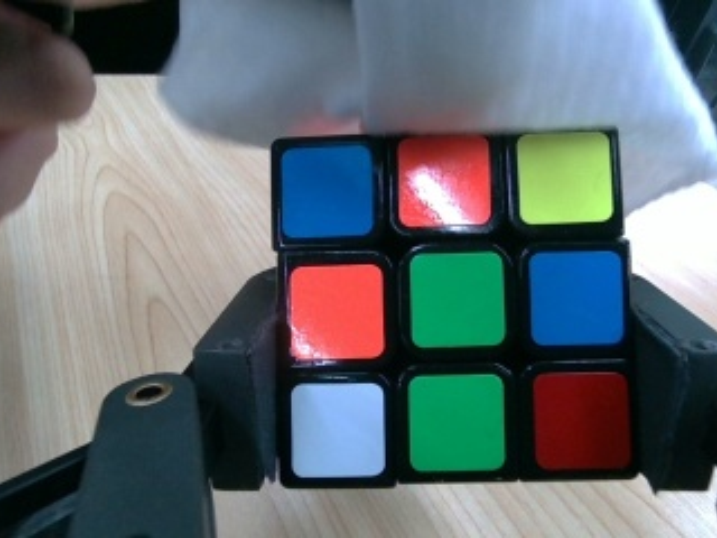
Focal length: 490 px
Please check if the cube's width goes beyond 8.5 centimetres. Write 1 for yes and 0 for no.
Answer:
0
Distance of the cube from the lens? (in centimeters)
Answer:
Looks like 8.1 centimetres.
